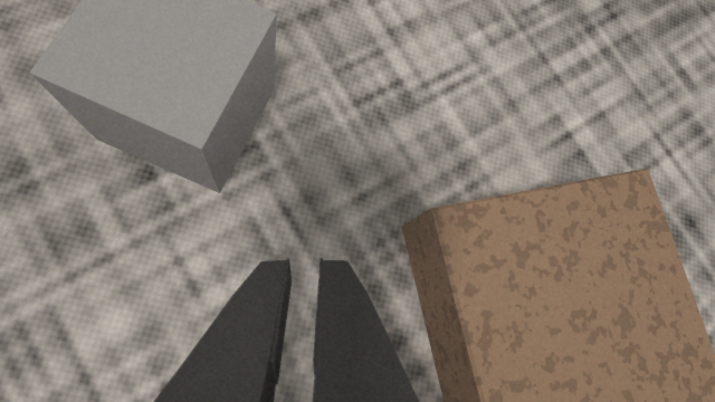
Input: Guess how far the block at pixel x=167, y=78 is from the lens.
A: 14.2 cm B: 9.6 cm
Output: B: 9.6 cm
Input: From the camera's viewpoint, is point x=489, y=88 closer in than point x=340, y=208?
A: Yes B: No
Output: B: No
Input: Any idea how far point x=489, y=375 is from the block at pixel x=167, y=78?
A: 2.2 cm B: 4.6 cm C: 9.9 cm
Output: C: 9.9 cm
Input: distance from point x=340, y=208 to point x=272, y=118?
A: 3.5 cm B: 1.9 cm
Output: A: 3.5 cm
Input: If you measured straight from point x=522, y=172 to point x=607, y=30 with a ruler, what would you get?
A: 7.4 cm B: 3.4 cm
Output: A: 7.4 cm
Input: Could you estimate how far point x=522, y=172 is from the camera?
A: 10.0 cm B: 15.1 cm
Output: B: 15.1 cm
Input: Less than 10 cm from the camera: is that where point x=607, y=30 is?
A: Yes B: No
Output: B: No
Input: How far back from the lens is point x=489, y=375?
A: 10.4 cm B: 6.5 cm
Output: A: 10.4 cm
